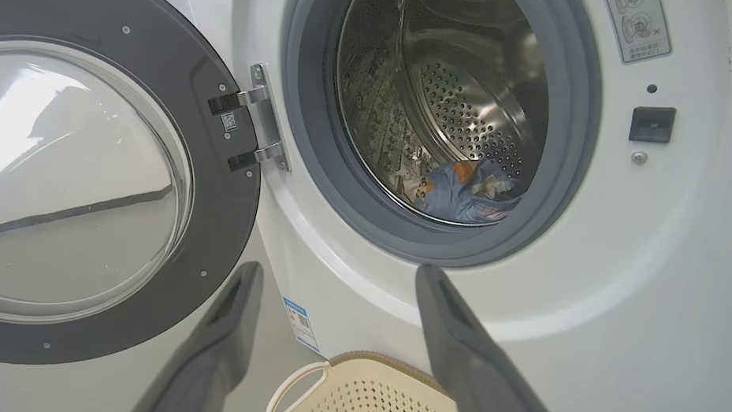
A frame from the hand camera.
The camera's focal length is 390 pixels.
Estimate the true distance between the surface at (205, 68) and the surface at (317, 120). Use centimetres.
14.5
Estimate the true distance between the surface at (316, 81) and the surface at (529, 66). Use centimetres.
35.6
Estimate the true distance between the surface at (528, 12) and the surface at (629, 169). Use centimetres.
12.8
